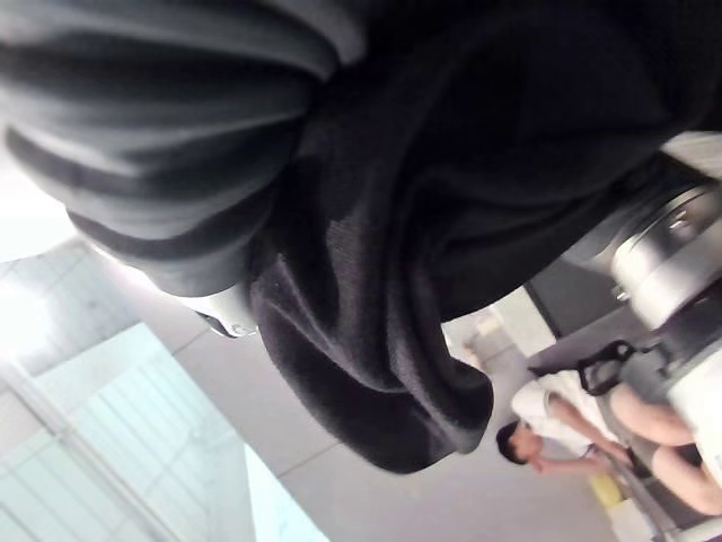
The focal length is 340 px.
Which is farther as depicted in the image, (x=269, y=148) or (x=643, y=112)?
(x=643, y=112)

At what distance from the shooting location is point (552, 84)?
0.10m

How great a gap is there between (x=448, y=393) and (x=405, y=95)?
0.203ft

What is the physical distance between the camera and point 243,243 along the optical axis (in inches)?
2.91

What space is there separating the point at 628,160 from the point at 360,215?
0.384ft

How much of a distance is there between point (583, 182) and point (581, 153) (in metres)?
0.01

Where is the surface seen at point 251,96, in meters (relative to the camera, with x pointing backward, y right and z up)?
(-0.048, -0.014, 0.026)

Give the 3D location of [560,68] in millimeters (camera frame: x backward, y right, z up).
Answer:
(-102, 62, 64)

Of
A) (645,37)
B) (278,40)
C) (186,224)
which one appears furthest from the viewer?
(645,37)

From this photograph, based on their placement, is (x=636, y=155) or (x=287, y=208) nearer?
(x=287, y=208)

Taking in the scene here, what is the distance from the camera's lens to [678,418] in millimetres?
186

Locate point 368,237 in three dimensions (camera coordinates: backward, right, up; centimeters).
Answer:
(-7.0, 0.4, 0.9)

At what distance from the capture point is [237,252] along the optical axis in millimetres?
78

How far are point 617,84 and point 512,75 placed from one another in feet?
0.22

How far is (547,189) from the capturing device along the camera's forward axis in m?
0.12

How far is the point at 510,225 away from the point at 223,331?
0.342 feet

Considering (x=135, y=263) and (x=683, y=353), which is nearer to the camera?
(x=135, y=263)

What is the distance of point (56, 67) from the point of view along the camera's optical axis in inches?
1.46

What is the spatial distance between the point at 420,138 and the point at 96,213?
0.06 m

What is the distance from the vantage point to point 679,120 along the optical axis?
0.381 feet

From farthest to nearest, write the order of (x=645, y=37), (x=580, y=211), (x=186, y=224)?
(x=580, y=211) > (x=645, y=37) > (x=186, y=224)

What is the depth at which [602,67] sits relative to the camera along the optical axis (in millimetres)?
103

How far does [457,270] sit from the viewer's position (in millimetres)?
90
